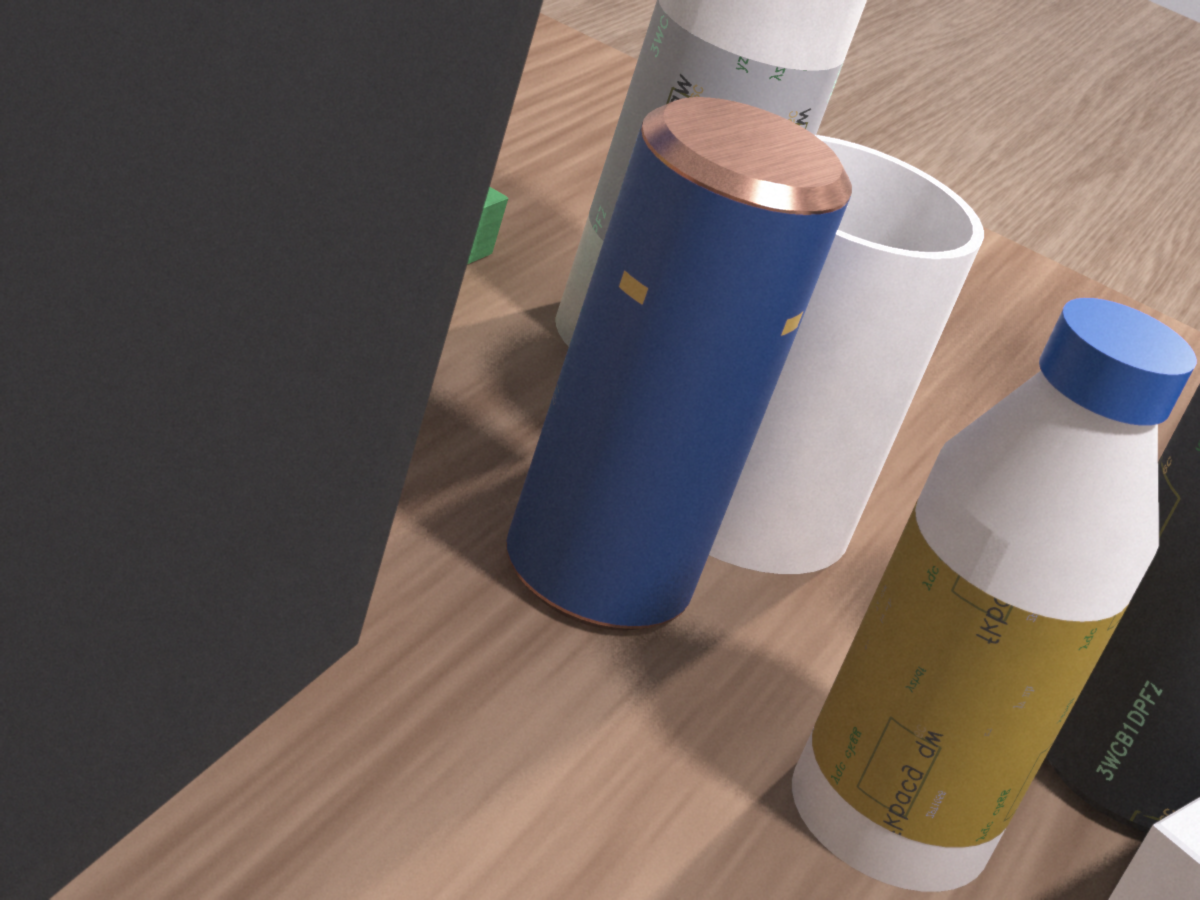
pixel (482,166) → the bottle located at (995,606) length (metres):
0.185
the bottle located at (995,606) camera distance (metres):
0.428
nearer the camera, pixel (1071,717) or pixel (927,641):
pixel (927,641)
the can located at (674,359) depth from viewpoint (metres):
0.473
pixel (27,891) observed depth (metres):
0.273
